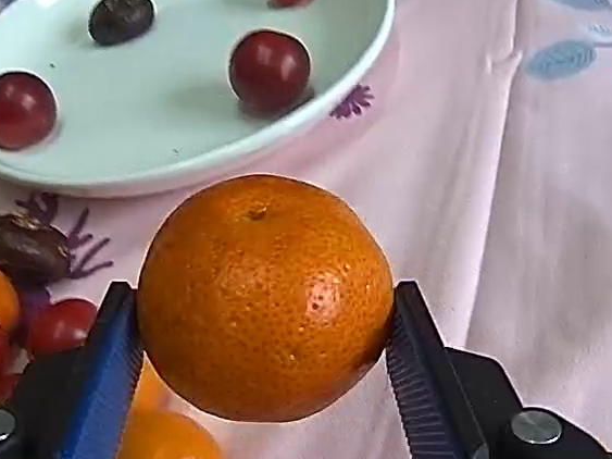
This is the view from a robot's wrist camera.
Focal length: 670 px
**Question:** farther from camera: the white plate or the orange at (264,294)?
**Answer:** In this photo, of the white plate and the orange at (264,294), the more distant one is the white plate.

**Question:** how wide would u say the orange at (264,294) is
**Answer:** In reality, the orange at (264,294) is 4.3 cm wide.

